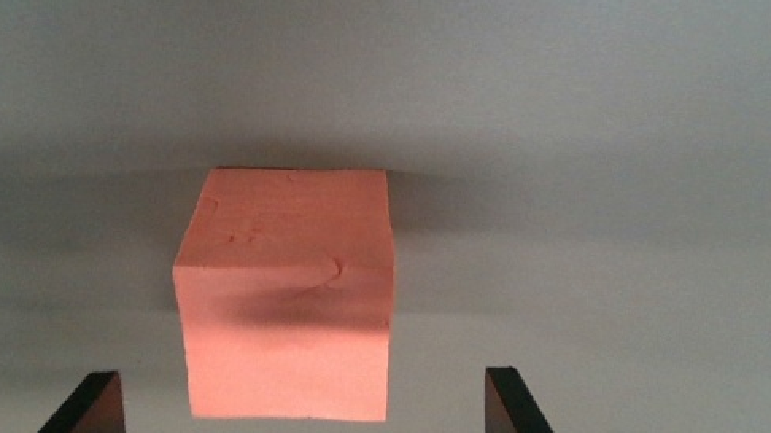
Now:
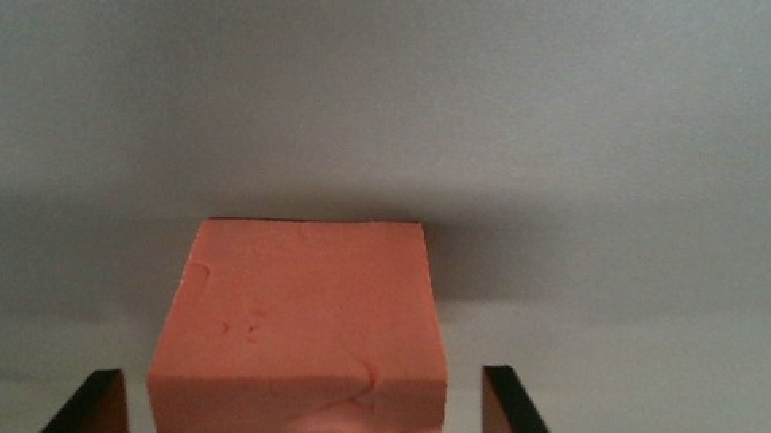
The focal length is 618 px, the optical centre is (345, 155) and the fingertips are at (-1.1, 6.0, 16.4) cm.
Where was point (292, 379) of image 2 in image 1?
[281, 272]
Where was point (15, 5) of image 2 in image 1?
out of view
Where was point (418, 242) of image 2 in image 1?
[382, 184]
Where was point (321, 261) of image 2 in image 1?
[305, 197]
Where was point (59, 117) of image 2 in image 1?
[98, 86]
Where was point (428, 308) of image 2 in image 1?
[385, 225]
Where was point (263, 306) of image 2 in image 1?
[259, 225]
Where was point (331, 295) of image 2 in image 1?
[312, 219]
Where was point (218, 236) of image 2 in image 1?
[224, 179]
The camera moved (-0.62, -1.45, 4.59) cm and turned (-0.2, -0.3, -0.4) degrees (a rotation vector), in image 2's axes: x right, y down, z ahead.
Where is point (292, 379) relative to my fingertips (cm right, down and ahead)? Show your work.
Same point in image 1: (281, 272)
Lens distortion: small
Corrected for the turn = (281, 272) rotated by (0.2, 0.3, 0.4) degrees = (284, 269)
Parallax in y = 269 - 379 = -110 px
Pixels from centre = 269 - 155 = 114 px
Depth = (focal length * move down - pixels from centre * move ahead) / parallax = (618 * (-1.45) - 114 * 4.59) / (-110) = (-896.1 - 523.26) / (-110) = -1419.36 / (-110) = 12.9 cm
Right of the camera = (x - centre x) * depth / focal length = (292 - 345) * 12.9 / 618 = -1.1 cm
Down from the camera = (y - centre y) * depth / focal length = (379 - 155) * 12.9 / 618 = 4.7 cm
From the fingertips = (right, down, depth) - fingertips = (-1.1, 4.7, 12.9) - (-1.1, 6.0, 16.4) = (0.0, -1.3, -3.5) cm
Between the fingers? maybe
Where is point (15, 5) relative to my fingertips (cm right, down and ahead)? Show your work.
Same point in image 1: out of view, so can't triangulate
Depth by eye ≈ 15.1 cm
Right of the camera = (x - centre x) * depth / focal length = (15 - 345) * 15.1 / 618 = -8.1 cm
Down from the camera = (y - centre y) * depth / focal length = (5 - 155) * 15.1 / 618 = -3.7 cm
From the fingertips = (right, down, depth) - fingertips = (-8.1, -3.7, 15.1) - (-1.1, 6.0, 16.4) = (-7.0, -9.7, -1.3) cm
Between the fingers? no
